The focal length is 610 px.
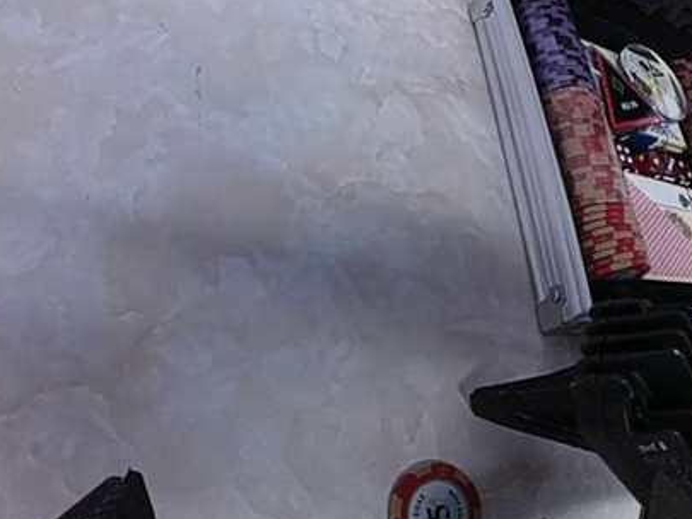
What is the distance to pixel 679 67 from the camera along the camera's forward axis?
366 millimetres

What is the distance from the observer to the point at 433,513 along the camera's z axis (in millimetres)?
213

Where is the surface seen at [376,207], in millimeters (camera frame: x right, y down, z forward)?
(13, -22, 257)

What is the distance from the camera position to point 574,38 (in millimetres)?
299

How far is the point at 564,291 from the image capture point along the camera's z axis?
256 mm

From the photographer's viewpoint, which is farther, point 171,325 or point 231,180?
point 231,180

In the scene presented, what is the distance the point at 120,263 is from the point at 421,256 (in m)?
0.124

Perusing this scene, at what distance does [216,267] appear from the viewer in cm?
21.7

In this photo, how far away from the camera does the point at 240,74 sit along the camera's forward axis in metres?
0.253

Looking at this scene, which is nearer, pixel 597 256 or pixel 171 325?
pixel 171 325

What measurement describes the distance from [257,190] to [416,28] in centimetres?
14.5

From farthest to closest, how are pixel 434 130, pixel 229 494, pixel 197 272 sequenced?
pixel 434 130 → pixel 197 272 → pixel 229 494

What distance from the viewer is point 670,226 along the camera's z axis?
0.303m

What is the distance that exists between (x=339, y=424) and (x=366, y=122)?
137 mm

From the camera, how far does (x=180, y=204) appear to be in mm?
221

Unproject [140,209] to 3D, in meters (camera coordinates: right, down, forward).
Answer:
(-0.075, -0.018, 0.213)

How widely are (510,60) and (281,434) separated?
0.729 ft

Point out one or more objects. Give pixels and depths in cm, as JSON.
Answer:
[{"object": "red-backed deck", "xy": [680, 239], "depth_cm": 30.4}, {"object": "round silvery button", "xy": [646, 79], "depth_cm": 34.2}, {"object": "table", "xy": [101, 145], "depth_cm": 21.5}]
